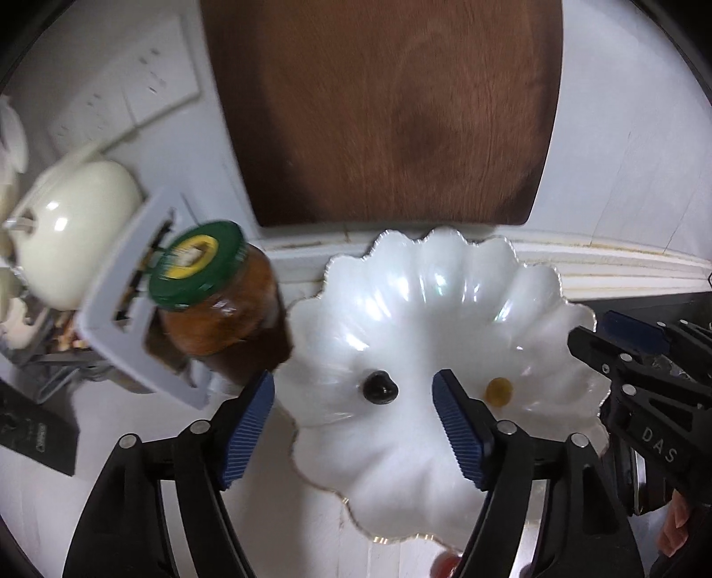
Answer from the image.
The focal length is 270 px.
**The spot at pixel 264,163 or the spot at pixel 431,283, which one's closer? Return JSON.**
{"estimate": "spot at pixel 264,163"}

**Is the spot at pixel 367,100 out past 30 cm from the camera? Return JSON.**
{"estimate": false}

**So how far away from us is the spot at pixel 273,343 in this picture, in centimetres? Round it. Return JSON.**
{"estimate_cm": 21}

**How long would a straight line from the spot at pixel 273,343 to the spot at pixel 367,100 be, in centimetres? Round it. Return JSON.**
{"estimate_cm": 20}

